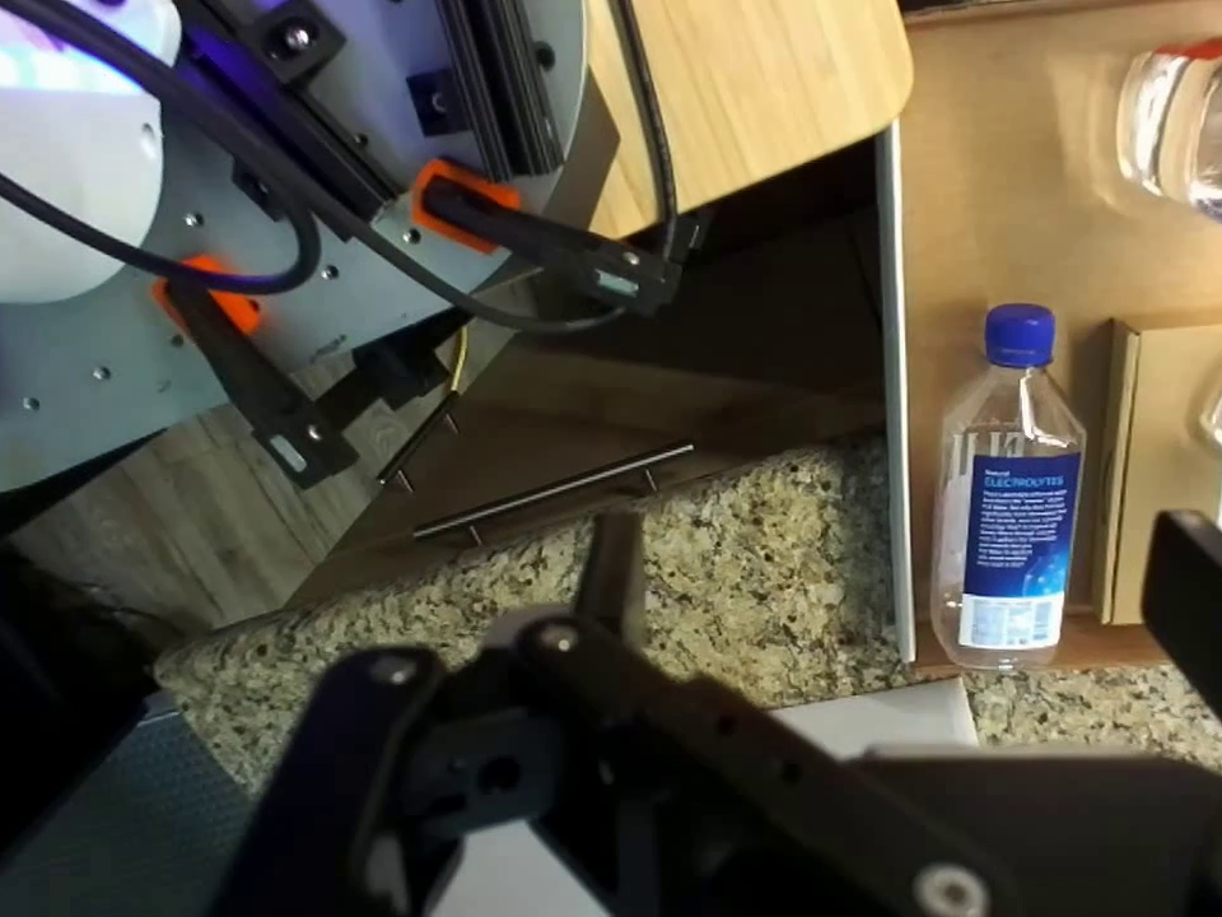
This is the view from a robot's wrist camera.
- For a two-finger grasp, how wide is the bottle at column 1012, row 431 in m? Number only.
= 0.061
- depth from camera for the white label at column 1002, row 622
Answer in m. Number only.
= 0.456
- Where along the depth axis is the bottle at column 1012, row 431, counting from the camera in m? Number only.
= 0.422
